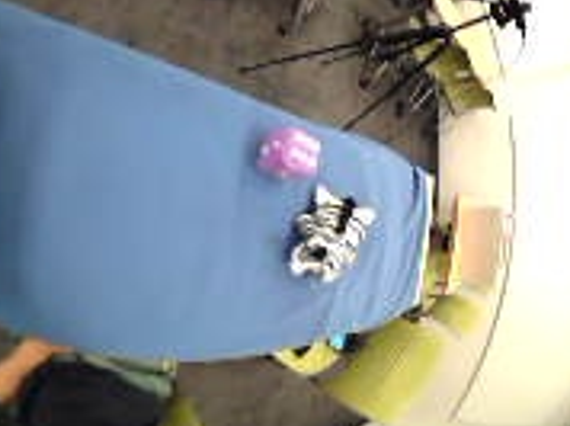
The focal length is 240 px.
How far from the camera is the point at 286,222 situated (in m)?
0.450

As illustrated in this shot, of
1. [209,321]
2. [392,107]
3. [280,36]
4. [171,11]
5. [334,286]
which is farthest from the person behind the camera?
[392,107]

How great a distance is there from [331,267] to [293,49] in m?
1.334

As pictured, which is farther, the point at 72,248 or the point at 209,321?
the point at 209,321

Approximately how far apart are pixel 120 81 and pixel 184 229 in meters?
0.233

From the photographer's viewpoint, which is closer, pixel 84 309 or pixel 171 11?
pixel 84 309

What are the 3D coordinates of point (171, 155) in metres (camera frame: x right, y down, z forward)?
(-0.162, -0.077, 0.315)

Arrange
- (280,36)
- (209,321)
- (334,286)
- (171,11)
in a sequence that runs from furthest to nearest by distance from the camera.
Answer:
1. (280,36)
2. (171,11)
3. (334,286)
4. (209,321)

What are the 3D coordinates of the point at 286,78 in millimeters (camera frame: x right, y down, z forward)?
(20, -760, 1234)

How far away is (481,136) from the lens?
1.994 m

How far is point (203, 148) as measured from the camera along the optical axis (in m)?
0.342

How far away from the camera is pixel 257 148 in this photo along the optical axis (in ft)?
1.302

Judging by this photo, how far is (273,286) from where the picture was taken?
0.452 meters

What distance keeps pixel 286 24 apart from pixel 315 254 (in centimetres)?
139.0

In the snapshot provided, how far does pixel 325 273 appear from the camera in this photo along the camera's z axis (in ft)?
1.418

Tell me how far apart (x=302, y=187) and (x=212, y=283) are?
0.234 metres

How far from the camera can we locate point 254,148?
0.394 metres

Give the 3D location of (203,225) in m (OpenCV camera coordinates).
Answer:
(-0.122, 0.023, 0.358)

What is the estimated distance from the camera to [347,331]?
0.603 metres

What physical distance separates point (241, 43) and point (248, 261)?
1164 mm

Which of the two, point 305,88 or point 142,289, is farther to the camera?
point 305,88

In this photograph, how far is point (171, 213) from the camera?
1.072ft

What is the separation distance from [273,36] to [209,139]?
119.6 cm
